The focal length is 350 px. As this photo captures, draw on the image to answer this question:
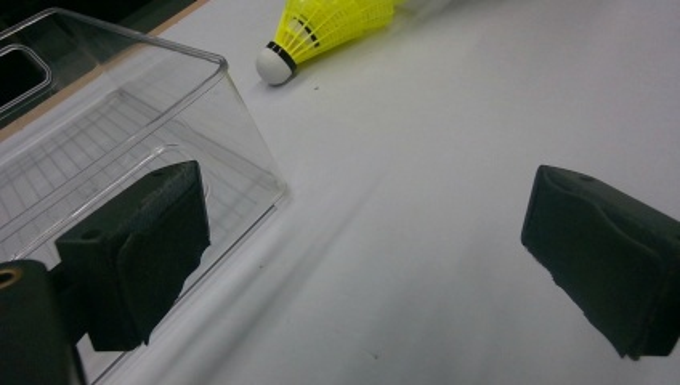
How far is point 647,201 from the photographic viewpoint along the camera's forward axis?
141mm

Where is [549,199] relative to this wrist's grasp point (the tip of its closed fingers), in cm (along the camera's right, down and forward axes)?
(3.9, 0.0, -3.1)

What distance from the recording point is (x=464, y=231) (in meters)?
0.152

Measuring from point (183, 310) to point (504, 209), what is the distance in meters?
0.153

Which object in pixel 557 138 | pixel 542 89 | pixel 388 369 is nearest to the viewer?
pixel 388 369

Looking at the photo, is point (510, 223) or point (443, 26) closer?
point (510, 223)

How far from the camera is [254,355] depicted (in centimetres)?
13.9

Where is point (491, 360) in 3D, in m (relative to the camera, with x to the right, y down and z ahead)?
(0.052, 0.057, 0.118)

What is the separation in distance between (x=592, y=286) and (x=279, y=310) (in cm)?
11.5

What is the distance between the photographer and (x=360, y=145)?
0.668 feet

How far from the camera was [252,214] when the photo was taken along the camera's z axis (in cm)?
18.2

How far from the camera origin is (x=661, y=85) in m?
0.178

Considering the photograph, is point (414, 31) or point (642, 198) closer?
point (642, 198)

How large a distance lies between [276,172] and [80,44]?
0.787ft

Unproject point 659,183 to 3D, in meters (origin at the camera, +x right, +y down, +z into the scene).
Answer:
(0.134, -0.004, 0.145)

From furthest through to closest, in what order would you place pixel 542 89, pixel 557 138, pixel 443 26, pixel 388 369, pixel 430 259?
pixel 443 26, pixel 542 89, pixel 557 138, pixel 430 259, pixel 388 369

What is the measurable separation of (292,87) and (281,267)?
0.150 m

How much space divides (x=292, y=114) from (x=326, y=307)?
0.141 metres

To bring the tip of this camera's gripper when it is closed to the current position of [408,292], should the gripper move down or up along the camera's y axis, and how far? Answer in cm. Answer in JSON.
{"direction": "down", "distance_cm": 3.8}

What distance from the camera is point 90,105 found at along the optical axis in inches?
12.74

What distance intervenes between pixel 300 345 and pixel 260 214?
7.3cm

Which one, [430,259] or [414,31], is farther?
[414,31]

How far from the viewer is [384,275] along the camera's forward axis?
0.148 metres

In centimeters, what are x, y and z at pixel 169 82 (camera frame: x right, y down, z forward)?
(-9.8, -6.3, 19.9)

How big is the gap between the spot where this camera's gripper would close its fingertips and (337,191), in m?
0.074

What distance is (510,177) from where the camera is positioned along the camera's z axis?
164 mm

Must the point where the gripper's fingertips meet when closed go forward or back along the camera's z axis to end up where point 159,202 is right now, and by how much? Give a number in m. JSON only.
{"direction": "back", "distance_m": 0.035}
